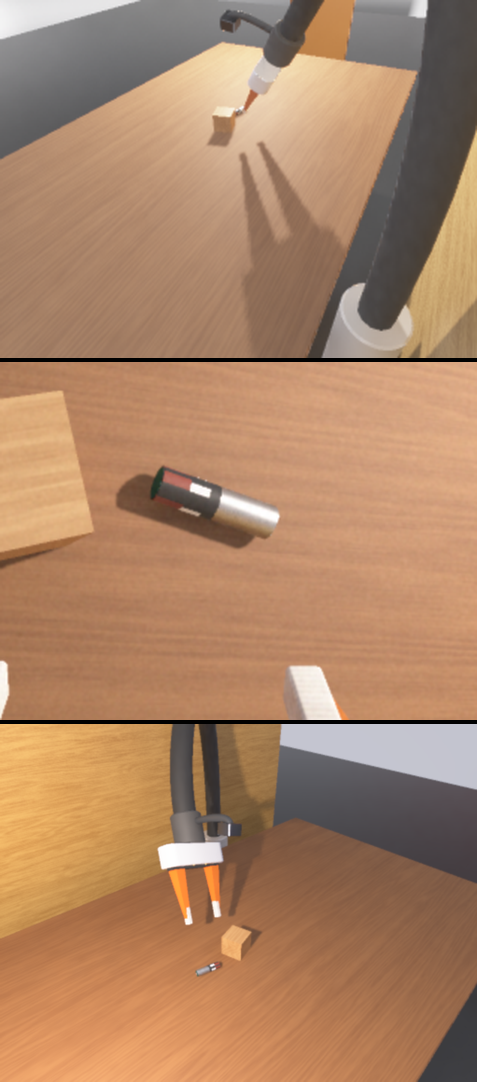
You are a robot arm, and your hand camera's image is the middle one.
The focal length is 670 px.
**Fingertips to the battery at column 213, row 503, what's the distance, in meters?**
0.094 m.

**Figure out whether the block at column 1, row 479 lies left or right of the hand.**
Left.

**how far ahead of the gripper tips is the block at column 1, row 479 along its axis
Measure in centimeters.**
4.1 cm.

